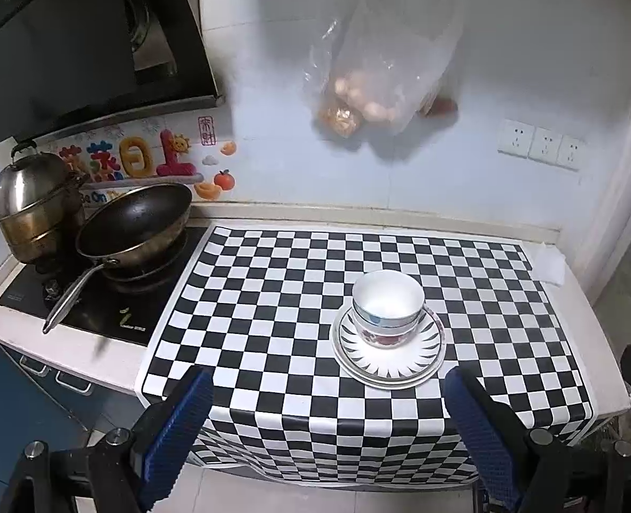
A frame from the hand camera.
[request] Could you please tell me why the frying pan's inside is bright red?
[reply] The inside of the frying pan is actually dark, not bright red.
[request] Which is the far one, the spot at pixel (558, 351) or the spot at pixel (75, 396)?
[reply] The spot at pixel (75, 396).
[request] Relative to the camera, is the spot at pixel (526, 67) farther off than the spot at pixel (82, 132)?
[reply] No.
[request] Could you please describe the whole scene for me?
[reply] This is a kitchen counter partly covered by a checkered cloth, with bowls stacked on plates on top of it. To the left, a frying pan and a metal pot sit on a black stove, and a plastic bag hangs against the wall above the counter. Two dark gripper arms with blue pads reach in from the bottom of the view.
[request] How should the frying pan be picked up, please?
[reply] Please grip it firmly by its long handle and keep it level, taking care in case it is hot.
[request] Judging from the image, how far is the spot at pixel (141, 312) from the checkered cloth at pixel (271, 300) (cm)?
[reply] 27.9 centimeters.
